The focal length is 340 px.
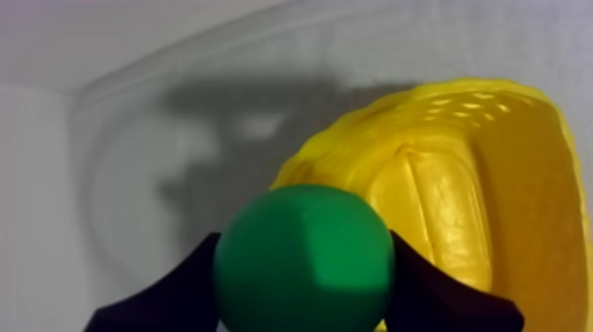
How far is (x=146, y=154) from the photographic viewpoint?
35.9 cm

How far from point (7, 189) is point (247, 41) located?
33.2cm

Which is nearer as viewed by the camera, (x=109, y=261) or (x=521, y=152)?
(x=521, y=152)

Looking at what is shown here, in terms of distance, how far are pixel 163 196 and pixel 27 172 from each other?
0.20 metres

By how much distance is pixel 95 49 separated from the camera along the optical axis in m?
0.32

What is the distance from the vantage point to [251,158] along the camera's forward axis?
1.059 ft

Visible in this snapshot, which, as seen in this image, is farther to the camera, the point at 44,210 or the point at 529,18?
the point at 44,210

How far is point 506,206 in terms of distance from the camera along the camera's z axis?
0.755 ft

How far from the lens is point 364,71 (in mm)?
295

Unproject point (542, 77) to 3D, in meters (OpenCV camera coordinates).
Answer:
(0.230, -0.086, 0.250)

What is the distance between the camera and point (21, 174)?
32.0cm

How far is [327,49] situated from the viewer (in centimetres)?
30.5

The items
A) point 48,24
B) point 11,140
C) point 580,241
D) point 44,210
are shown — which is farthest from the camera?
point 44,210

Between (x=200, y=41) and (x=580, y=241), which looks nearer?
(x=580, y=241)

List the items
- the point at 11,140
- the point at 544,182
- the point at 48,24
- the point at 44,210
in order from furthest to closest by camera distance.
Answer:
the point at 44,210
the point at 11,140
the point at 48,24
the point at 544,182

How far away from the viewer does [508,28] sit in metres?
0.26

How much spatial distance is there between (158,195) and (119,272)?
0.12 metres

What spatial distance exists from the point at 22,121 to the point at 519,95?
505 millimetres

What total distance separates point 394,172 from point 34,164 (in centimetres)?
42.1

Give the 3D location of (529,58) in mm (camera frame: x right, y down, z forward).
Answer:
(218, -103, 253)

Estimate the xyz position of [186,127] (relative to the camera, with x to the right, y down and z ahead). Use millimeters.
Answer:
(-115, -43, 344)

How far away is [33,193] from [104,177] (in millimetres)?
102

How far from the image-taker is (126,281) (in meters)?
0.37
